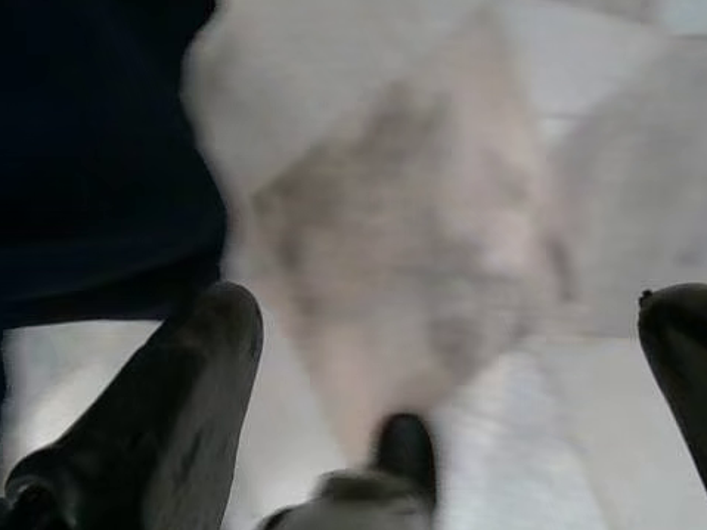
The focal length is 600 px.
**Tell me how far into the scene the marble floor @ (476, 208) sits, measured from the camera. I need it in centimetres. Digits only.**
61.8

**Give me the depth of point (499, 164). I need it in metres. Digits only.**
0.618

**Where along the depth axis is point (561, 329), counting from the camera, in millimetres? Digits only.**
591

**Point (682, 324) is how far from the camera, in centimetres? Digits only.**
8.7

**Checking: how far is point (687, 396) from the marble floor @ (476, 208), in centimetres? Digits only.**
54.1

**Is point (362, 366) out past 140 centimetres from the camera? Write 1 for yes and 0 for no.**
0

